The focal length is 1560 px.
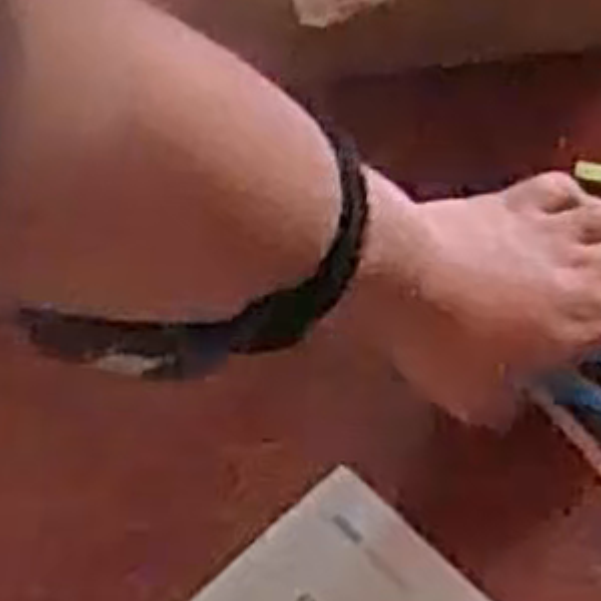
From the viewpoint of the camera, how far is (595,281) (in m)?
0.581

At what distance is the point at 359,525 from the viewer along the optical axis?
2.007 feet

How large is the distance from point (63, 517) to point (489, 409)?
169 millimetres

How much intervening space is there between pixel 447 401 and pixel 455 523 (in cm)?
4.7

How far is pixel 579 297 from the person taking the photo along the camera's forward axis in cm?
57.4

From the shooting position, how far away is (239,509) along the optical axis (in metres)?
0.621

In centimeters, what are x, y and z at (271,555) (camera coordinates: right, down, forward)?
(-1.0, 9.7, 61.2)

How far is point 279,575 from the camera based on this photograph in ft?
1.996

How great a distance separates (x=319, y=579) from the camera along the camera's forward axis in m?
0.605

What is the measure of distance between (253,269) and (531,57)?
35.1 cm

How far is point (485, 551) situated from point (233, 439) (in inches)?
4.27

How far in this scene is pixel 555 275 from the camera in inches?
22.49

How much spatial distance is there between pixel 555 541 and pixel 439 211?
5.33 inches

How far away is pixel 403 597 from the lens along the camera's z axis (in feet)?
1.953

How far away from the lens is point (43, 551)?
61.7cm

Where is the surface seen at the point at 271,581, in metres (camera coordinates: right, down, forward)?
(-0.010, 0.106, 0.607)

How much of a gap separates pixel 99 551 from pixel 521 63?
0.977 feet

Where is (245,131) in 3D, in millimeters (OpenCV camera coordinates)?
(-13, -41, 382)
